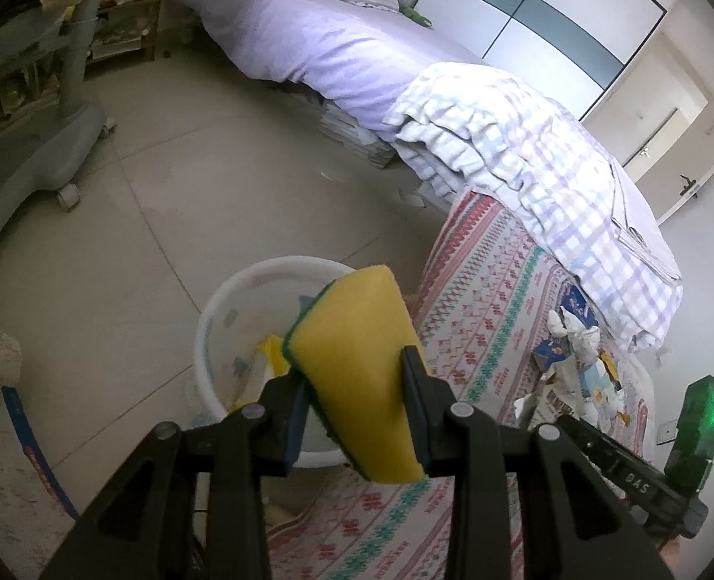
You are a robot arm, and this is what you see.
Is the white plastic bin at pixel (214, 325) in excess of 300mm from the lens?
no

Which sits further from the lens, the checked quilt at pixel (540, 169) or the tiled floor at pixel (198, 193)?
the tiled floor

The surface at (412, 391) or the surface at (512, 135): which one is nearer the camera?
the surface at (412, 391)

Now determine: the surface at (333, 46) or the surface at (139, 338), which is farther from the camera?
the surface at (333, 46)

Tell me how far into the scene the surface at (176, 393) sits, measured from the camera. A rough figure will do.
409mm

